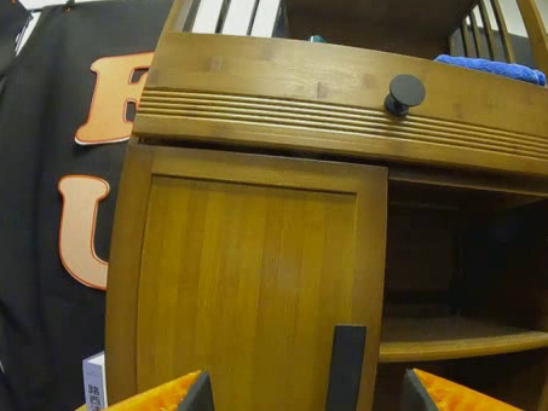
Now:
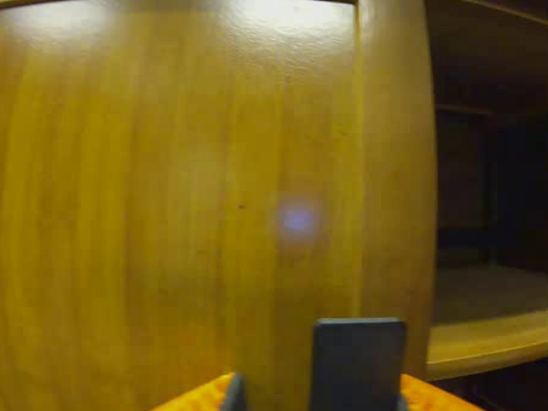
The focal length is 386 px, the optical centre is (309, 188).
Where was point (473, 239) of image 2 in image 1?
[445, 299]
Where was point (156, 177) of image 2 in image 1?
[270, 271]
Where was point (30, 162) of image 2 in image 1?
[211, 262]
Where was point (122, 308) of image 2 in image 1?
[251, 323]
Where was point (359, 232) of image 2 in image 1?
[349, 295]
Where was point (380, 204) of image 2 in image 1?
[358, 284]
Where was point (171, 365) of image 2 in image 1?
[268, 348]
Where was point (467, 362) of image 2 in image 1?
[399, 356]
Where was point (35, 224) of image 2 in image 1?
[212, 288]
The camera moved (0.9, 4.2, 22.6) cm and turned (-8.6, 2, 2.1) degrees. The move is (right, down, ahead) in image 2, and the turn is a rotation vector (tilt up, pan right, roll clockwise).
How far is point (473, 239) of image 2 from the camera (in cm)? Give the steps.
Same point in image 1: (445, 299)
Lens distortion: too large to triangulate
Depth ≈ 51.7 cm
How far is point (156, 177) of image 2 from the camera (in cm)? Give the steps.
Same point in image 1: (270, 271)
Lens distortion: too large to triangulate
Depth ≈ 13.5 cm
